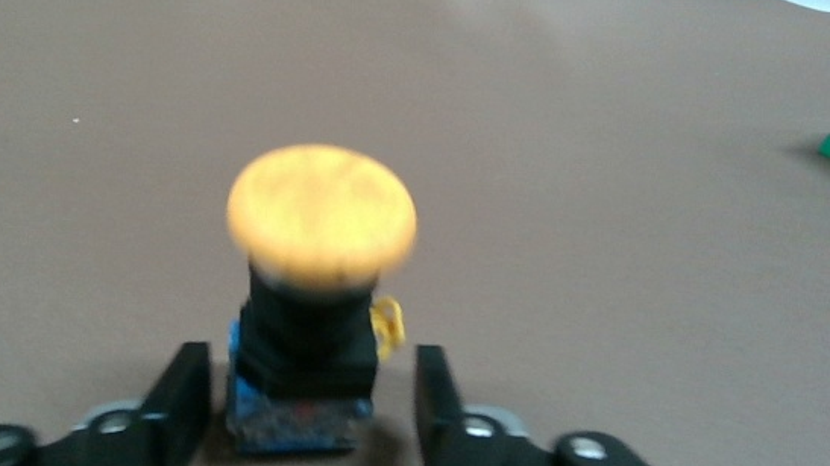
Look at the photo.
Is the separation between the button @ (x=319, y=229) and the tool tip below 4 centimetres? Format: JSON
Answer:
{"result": false}
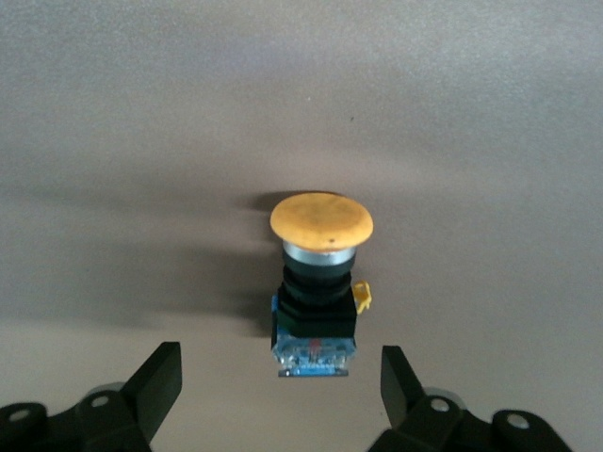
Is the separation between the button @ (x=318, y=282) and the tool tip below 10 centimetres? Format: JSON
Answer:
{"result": true}
